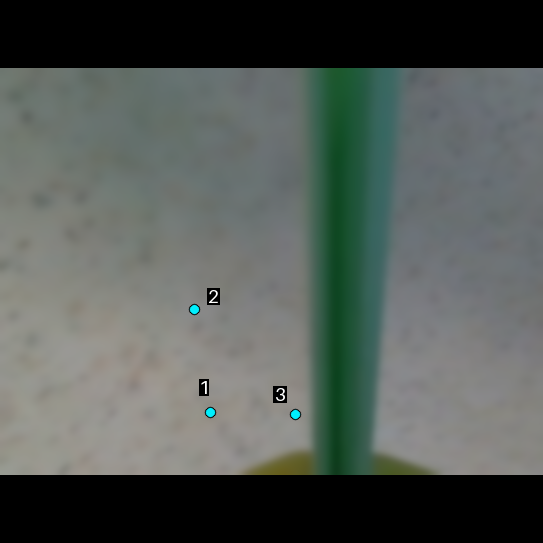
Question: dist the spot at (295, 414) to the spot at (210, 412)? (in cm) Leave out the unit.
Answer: 3.1

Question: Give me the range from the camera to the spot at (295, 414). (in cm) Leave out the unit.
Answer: 23.0

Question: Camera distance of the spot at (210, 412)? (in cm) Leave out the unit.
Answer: 21.4

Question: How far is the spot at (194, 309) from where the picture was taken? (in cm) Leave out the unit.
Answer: 20.6

